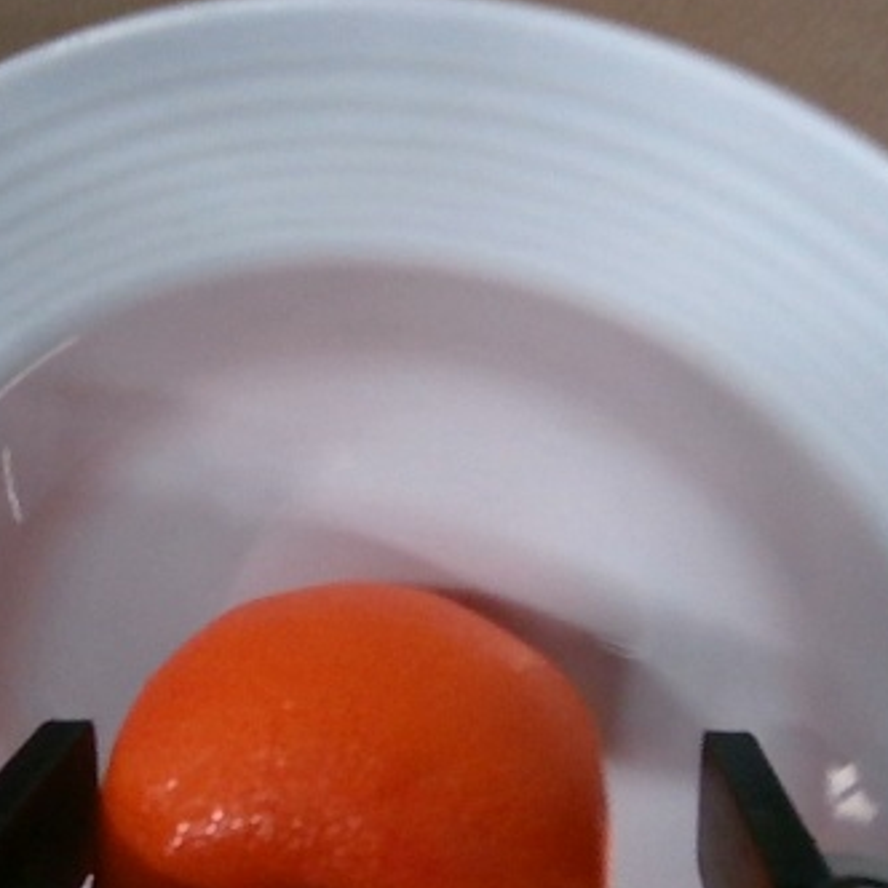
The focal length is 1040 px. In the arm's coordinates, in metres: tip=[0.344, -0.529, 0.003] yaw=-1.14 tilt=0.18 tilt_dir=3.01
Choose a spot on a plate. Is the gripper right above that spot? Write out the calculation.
Plate: at (234, 298)
Going straight down, the gripper lands at: (404, 773)
Offset right in the image: about -0.021 m
Offset up in the image: about 0.079 m
Image right, in the arm's axes = (cos(yaw), sin(yaw)) = (cos(-1.14), sin(-1.14)) = (0.418, -0.909)
Image up, in the arm's axes = (-sin(yaw), cos(yaw)) = (0.909, 0.418)
Move = offset right * image right + offset up * image up = -0.021 * (0.418, -0.909) + 0.079 * (0.909, 0.418) = (0.063, 0.052) m
New position = tip + move = (0.344, -0.529) + (0.063, 0.052) = (0.407, -0.477) m
Length of the move = sqrt(0.063^2 + 0.052^2) = 0.082 m
Lined up (within 0.02 m)? 0.082 >= 0.02, so no
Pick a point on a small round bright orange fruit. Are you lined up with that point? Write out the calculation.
Small round bright orange fruit: at (354, 793)
Going straight down, the gripper lands at: (404, 773)
Offset right in the image: about 0.002 m
Offset up in the image: about 0.029 m
Image right, in the arm's axes = (cos(yaw), sin(yaw)) = (cos(-1.14), sin(-1.14)) = (0.418, -0.909)
Image up, in the arm's axes = (-sin(yaw), cos(yaw)) = (0.909, 0.418)
Move = offset right * image right + offset up * image up = 0.002 * (0.418, -0.909) + 0.029 * (0.909, 0.418) = (0.027, 0.010) m
New position = tip + move = (0.344, -0.529) + (0.027, 0.010) = (0.371, -0.519) m
Length of the move = sqrt(0.027^2 + 0.010^2) = 0.029 m
Lined up (within 0.02 m)? 0.029 >= 0.02, so no
